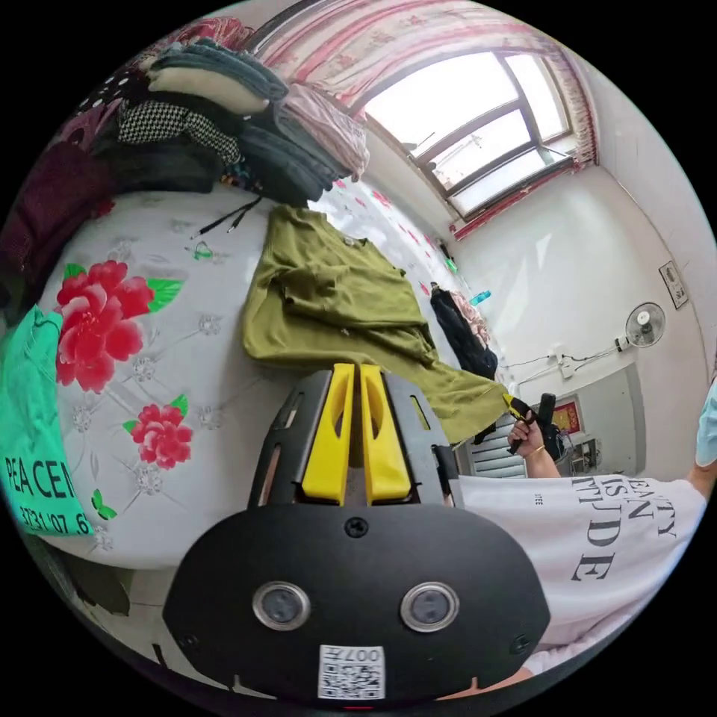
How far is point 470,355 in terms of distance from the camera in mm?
1032

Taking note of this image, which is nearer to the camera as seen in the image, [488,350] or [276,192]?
[276,192]

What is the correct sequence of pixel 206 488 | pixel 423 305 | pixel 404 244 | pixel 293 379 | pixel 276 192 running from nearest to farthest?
pixel 206 488, pixel 293 379, pixel 276 192, pixel 423 305, pixel 404 244

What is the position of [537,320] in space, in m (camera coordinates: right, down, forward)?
(1.958, -0.482, 1.809)

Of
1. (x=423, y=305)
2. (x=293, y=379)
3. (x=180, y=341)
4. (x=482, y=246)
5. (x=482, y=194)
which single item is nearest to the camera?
(x=180, y=341)

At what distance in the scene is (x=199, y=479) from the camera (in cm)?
20.4

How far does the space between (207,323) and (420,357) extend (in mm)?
577

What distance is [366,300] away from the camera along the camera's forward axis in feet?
1.94

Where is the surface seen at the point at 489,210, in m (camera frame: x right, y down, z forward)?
(1.464, -1.752, 1.733)

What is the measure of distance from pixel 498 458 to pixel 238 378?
8.950 ft

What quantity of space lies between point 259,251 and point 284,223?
0.14 m

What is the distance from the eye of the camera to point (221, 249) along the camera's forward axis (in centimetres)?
34.7

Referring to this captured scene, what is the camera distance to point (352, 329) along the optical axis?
0.52 metres

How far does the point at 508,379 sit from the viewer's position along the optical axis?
1962 millimetres

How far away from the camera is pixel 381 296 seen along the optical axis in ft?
2.14

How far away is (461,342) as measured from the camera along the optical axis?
3.410ft

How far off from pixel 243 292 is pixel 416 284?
0.90 meters

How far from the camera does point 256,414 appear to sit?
30.2 centimetres

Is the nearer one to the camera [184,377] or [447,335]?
[184,377]

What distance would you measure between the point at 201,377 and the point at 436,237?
3008 millimetres

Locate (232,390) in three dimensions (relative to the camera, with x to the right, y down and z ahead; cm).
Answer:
(-20.0, 4.0, 28.9)

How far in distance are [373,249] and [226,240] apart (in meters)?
0.57

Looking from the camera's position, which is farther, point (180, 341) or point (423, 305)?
point (423, 305)
